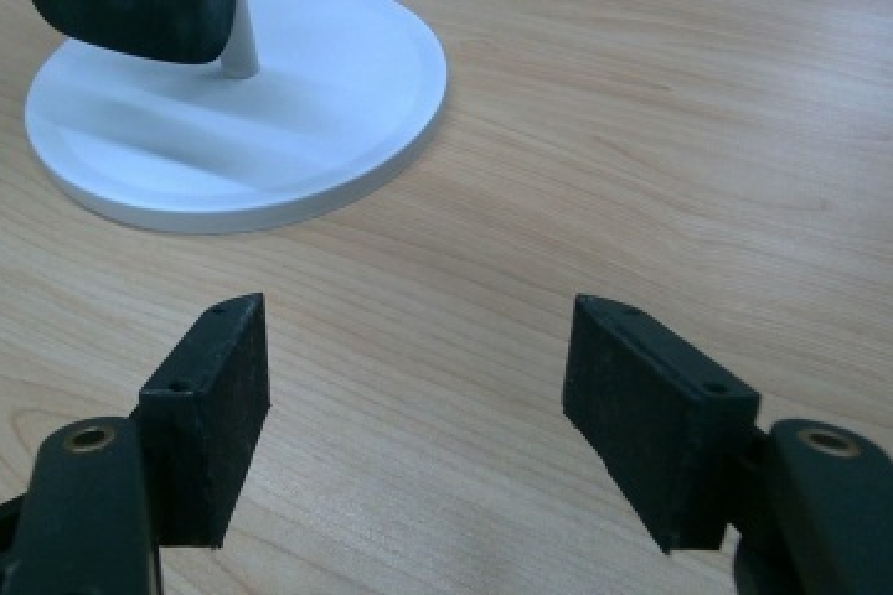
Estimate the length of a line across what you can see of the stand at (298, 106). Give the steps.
True size ≈ 19.1 cm
Edges: (40, 162), (447, 74)
Size in pixels = √((447 - 40)² + (162 - 74)²) = 416 px
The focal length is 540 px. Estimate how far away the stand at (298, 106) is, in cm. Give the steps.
Distance = focal length × true size / size in pixels = 540 × 19.1 / 416 = 24.8 cm
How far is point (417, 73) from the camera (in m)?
0.266
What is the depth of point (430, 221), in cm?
22.1
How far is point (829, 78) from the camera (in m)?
0.277
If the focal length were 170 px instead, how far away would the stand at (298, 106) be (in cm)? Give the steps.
Distance = focal length × true size / size in pixels = 170 × 19.1 / 416 = 7.8 cm
